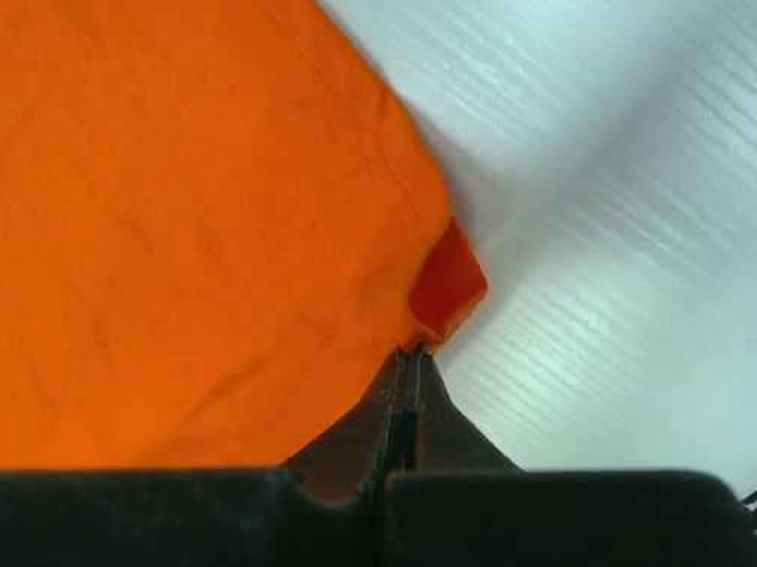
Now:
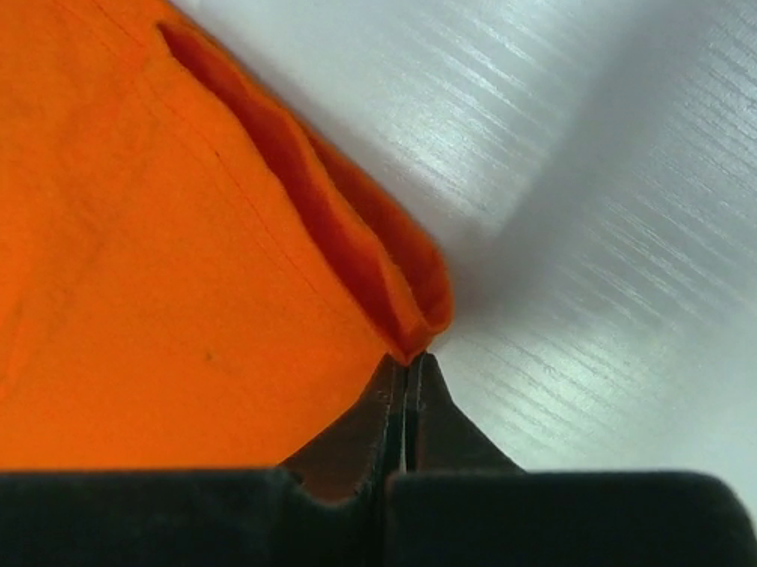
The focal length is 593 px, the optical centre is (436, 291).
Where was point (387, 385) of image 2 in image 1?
on the gripper
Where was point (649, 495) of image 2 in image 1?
on the gripper
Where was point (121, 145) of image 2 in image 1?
out of view
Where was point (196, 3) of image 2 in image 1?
out of view
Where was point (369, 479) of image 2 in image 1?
on the gripper
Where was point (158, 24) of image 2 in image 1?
out of view
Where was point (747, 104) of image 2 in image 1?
out of view
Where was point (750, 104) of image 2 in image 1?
out of view
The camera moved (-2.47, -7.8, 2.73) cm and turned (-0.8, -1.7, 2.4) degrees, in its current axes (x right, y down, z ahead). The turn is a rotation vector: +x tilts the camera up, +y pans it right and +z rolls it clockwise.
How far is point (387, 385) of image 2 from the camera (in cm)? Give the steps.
Same point in image 1: it moves with the camera, so can't triangulate
Estimated depth: about 12.1 cm
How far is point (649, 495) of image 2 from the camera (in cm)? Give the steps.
Same point in image 1: it moves with the camera, so can't triangulate
Estimated depth: about 3.3 cm
